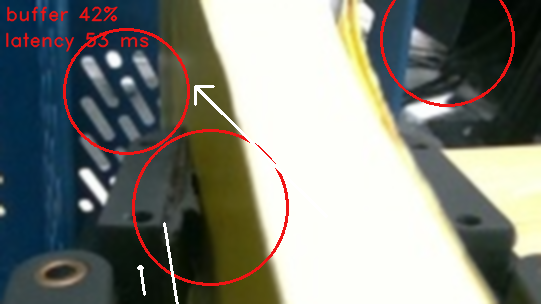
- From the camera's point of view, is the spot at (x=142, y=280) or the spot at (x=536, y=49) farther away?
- Of the spot at (x=536, y=49) and the spot at (x=142, y=280), the camera is farther from the spot at (x=536, y=49).
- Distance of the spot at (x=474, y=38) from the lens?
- The spot at (x=474, y=38) is at a depth of 1.8 m.
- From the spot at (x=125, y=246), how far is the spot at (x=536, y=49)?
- A string stretched from the spot at (x=125, y=246) to the spot at (x=536, y=49) would measure 1.6 m.
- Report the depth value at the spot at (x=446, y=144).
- In this image, the depth of the spot at (x=446, y=144) is roughly 1.7 m.
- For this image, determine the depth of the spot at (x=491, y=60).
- Seen from the camera, the spot at (x=491, y=60) lies at a depth of 1.9 m.
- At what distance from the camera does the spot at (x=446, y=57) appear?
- The picture puts the spot at (x=446, y=57) at a depth of 1.9 m.
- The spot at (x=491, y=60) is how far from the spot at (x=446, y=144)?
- Going straight from the spot at (x=446, y=144) to the spot at (x=491, y=60) covers 0.4 m.
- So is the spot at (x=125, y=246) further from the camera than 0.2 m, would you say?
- No.
